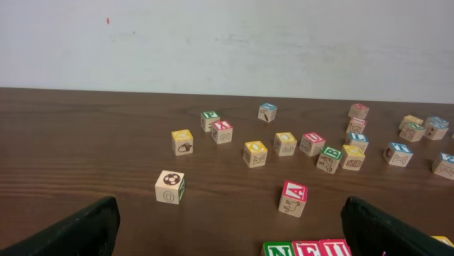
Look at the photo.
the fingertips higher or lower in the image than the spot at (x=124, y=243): higher
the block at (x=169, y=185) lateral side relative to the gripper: left
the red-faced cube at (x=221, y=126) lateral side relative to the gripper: left
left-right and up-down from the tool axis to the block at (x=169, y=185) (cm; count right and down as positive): (-7.4, 11.8)
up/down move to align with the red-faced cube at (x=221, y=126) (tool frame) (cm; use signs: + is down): 11.1
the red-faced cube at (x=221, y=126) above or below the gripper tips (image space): above
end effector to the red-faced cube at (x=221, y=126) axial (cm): 30.9
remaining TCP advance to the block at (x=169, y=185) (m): 0.155
